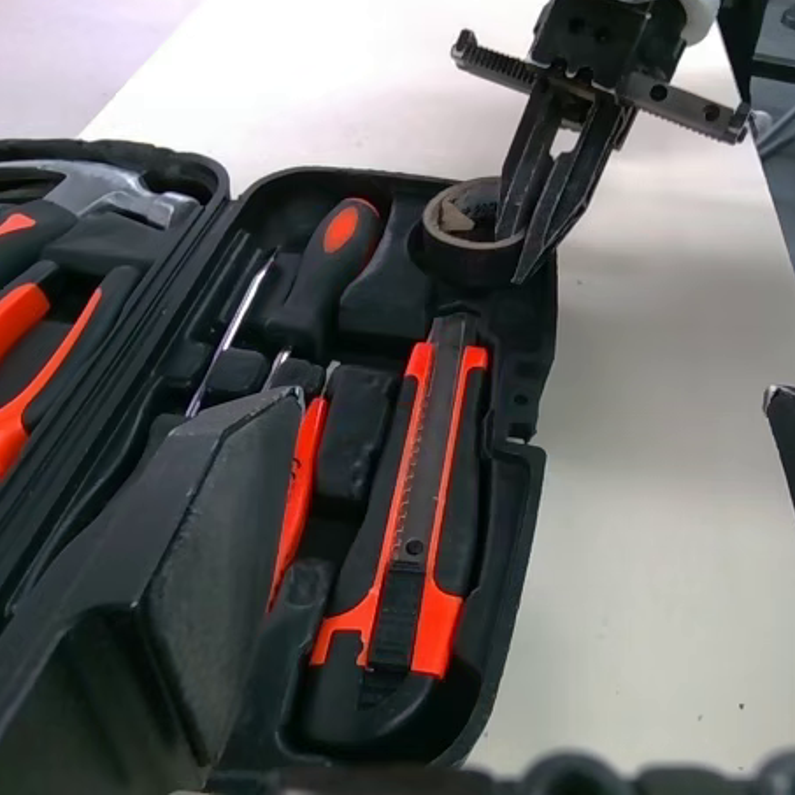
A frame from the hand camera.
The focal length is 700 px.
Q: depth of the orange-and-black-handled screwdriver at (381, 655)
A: In this image, the depth of the orange-and-black-handled screwdriver at (381, 655) is roughly 183 mm.
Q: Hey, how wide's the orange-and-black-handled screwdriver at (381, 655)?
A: The width across the orange-and-black-handled screwdriver at (381, 655) works out to 34 mm.
